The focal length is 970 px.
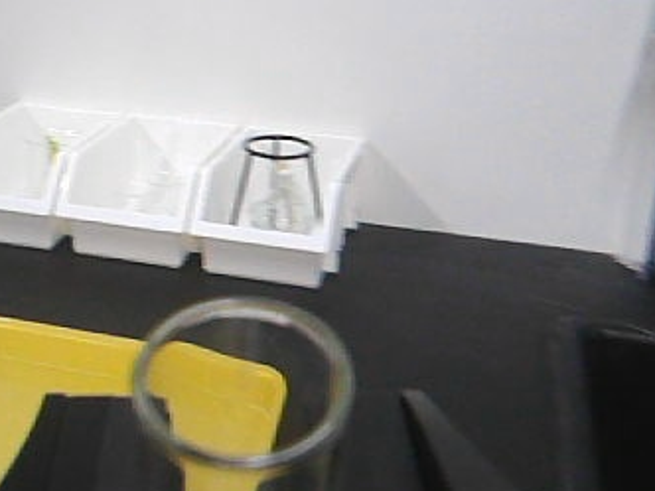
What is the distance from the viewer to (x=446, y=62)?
1.167m

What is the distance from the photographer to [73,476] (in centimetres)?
10.4

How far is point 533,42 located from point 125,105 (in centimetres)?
51.7

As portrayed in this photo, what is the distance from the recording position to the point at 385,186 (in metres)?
1.239

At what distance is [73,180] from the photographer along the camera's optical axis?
1.091 m

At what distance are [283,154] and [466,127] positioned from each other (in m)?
0.242

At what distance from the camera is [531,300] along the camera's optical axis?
1.080m

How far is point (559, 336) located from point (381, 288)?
190 mm

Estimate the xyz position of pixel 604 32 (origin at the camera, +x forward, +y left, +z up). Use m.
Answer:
(1.125, -0.308, 0.239)

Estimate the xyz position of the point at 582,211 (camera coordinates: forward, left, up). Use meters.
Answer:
(1.206, -0.302, 0.041)

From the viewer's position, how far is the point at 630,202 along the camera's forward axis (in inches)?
46.92

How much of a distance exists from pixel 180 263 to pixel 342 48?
1.085 feet

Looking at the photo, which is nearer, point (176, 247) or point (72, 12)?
point (176, 247)

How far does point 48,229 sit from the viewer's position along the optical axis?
1104 mm

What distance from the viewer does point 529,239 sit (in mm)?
1232

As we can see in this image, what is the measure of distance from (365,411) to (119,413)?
0.030 m

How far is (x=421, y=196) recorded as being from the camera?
1235 millimetres

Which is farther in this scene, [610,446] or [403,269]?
[403,269]

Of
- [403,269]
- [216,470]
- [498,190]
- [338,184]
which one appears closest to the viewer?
[216,470]

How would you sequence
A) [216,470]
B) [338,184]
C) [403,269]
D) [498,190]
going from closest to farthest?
[216,470], [338,184], [403,269], [498,190]

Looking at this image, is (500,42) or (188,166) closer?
(500,42)

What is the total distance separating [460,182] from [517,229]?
9.1 centimetres

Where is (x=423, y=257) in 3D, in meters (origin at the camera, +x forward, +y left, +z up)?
(1.169, -0.112, -0.014)
